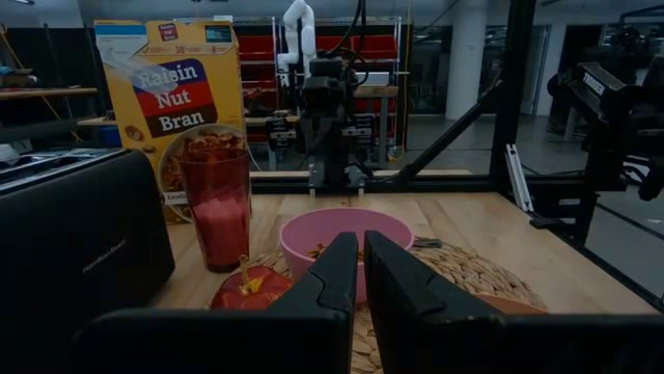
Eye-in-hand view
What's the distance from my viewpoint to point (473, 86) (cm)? About 565.8 centimetres.
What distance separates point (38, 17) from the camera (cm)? About 404.4 centimetres.
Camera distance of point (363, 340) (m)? About 0.325 metres.
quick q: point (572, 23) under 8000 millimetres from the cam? Yes.
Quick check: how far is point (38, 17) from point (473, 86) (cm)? About 617.1 centimetres.
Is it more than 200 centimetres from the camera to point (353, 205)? No.
